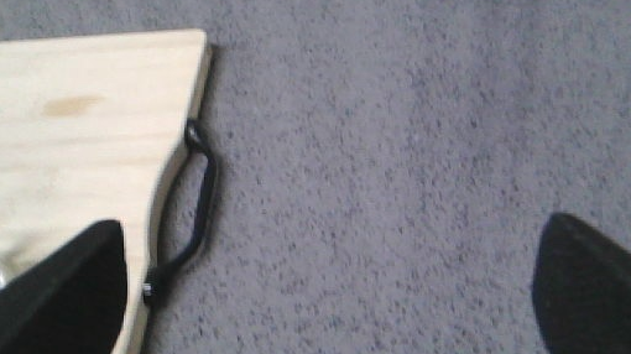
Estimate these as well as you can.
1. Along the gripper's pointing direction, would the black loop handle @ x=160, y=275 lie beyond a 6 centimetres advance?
Yes.
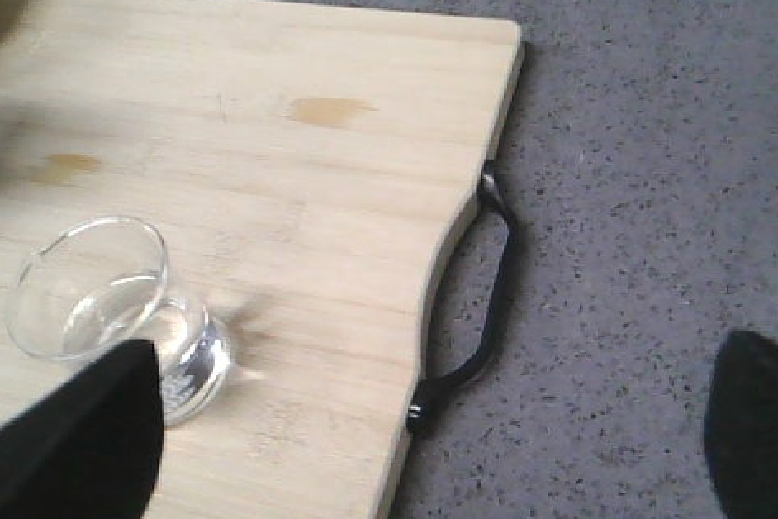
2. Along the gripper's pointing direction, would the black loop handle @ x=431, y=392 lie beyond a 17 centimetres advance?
No.
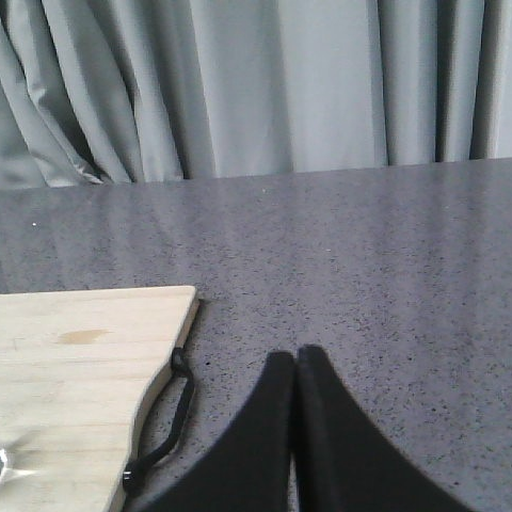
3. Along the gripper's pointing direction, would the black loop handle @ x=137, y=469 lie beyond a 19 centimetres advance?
No.
